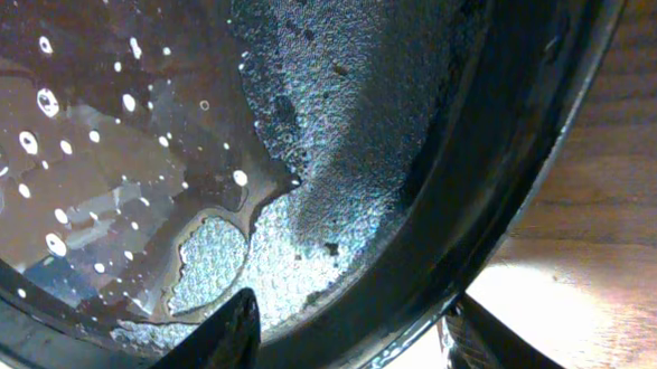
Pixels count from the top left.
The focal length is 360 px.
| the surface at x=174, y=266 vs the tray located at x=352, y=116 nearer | tray located at x=352, y=116 |
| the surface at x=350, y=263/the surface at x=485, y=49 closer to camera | surface at x=485, y=49 |
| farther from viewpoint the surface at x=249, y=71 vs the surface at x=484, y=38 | surface at x=249, y=71 |
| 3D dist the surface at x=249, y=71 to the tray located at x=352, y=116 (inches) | 1 |
